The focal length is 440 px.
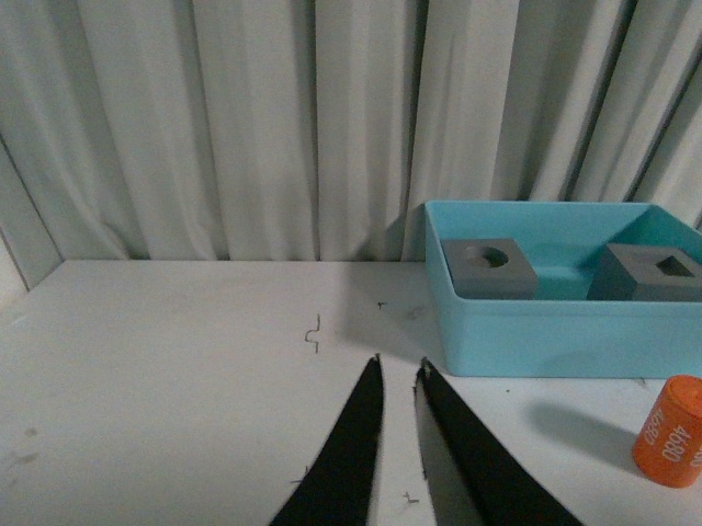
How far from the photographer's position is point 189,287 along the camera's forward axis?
0.598 m

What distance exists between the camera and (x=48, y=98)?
20.62 inches

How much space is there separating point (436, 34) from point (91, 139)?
446 mm

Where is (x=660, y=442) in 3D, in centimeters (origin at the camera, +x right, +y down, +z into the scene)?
(24.8, 13.8, 34.6)

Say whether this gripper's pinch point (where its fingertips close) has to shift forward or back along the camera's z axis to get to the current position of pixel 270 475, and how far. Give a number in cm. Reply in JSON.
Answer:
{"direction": "forward", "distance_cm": 26.6}

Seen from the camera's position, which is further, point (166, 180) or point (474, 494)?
point (166, 180)

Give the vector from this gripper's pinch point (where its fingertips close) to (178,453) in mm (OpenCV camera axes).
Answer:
(-162, 142, 284)

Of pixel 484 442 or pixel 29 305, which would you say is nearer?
pixel 484 442

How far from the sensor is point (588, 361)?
443mm

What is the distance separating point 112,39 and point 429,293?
48.1cm

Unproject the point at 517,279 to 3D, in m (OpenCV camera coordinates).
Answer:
(0.177, 0.011, 0.465)

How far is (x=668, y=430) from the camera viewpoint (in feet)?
1.108

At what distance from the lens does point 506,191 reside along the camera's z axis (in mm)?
609

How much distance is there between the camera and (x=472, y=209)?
59.5cm

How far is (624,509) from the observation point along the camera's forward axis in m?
0.341

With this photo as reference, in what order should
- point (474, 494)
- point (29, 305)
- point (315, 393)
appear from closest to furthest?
point (474, 494) < point (315, 393) < point (29, 305)

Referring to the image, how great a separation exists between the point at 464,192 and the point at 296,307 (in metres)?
0.272

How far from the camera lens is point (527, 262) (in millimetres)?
488

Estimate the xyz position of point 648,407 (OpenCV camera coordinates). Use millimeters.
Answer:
(294, 136, 427)

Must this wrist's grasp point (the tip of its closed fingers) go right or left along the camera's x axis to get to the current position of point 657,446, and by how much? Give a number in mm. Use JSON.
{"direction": "right", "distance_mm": 239}

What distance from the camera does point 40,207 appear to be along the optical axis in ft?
1.973

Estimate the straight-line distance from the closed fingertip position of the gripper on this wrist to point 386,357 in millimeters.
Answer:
394

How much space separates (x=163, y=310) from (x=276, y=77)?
320 millimetres

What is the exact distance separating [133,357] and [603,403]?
49.9 cm

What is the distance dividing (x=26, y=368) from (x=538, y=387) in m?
0.546

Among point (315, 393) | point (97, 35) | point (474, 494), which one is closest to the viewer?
point (474, 494)
